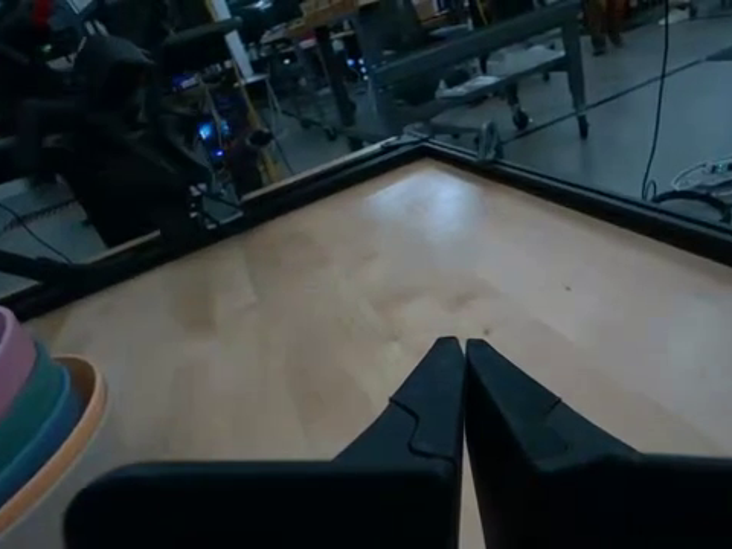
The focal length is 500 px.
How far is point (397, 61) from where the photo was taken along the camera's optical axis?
233.5cm

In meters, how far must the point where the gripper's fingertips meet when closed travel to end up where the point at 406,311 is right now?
0.29

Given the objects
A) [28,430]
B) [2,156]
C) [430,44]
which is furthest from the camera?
[430,44]

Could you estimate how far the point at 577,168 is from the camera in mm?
2426

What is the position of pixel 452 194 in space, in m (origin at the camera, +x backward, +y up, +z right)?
(-0.585, 0.096, 0.104)

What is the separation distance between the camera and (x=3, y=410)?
23.1cm

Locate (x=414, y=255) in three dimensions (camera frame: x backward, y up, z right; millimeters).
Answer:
(-476, 18, 47)

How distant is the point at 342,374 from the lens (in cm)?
35.1

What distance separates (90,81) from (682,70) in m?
4.02

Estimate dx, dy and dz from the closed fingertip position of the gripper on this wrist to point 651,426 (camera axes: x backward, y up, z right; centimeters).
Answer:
(-12.6, -5.7, 12.2)

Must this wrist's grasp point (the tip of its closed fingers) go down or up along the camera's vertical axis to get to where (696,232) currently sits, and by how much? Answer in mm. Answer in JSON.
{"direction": "up", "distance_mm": 50}

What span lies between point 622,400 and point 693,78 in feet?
12.47

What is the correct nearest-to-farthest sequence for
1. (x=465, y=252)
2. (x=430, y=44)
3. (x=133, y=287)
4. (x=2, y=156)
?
(x=465, y=252) → (x=133, y=287) → (x=2, y=156) → (x=430, y=44)

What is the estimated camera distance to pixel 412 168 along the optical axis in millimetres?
713

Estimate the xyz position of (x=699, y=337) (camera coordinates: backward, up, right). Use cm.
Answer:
(-27.2, -3.7, 19.4)

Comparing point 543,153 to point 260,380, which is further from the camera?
point 543,153

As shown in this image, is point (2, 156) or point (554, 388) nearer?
point (554, 388)

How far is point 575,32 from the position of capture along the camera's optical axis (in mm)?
2608

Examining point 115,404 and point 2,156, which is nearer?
point 115,404

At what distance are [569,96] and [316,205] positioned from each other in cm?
332.2

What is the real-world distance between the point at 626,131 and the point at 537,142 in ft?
1.66

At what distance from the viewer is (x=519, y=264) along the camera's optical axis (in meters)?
0.40

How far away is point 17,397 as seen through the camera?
0.24 meters

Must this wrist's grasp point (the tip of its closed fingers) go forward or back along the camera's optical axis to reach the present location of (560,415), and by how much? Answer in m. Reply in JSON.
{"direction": "back", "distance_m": 0.041}

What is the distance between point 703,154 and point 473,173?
6.862 feet

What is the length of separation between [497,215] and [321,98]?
3.61m

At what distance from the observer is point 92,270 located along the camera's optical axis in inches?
26.60
